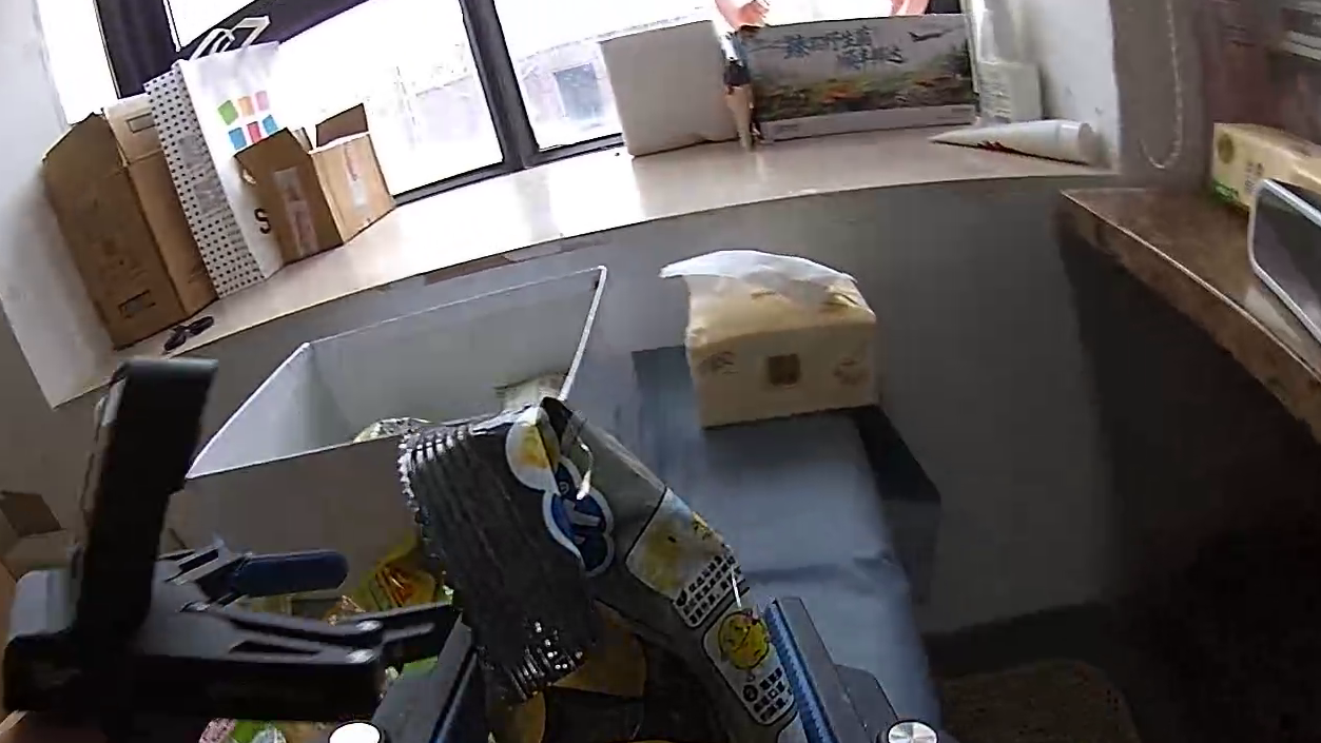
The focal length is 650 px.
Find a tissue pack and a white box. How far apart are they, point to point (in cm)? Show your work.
Tissue pack: pixel (777, 330), depth: about 43.0 cm
White box: pixel (285, 476), depth: about 35.5 cm
Difference in the image plane: about 32.5 cm
Depth difference = 43.0 - 35.5 = 7.5 cm
Distance = sqrt(difference in the image plane^2 + depth difference^2) = sqrt(32.5^2 + 7.5^2) = 33.4 cm
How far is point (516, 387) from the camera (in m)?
0.518
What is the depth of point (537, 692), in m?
0.097
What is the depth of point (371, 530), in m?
0.374
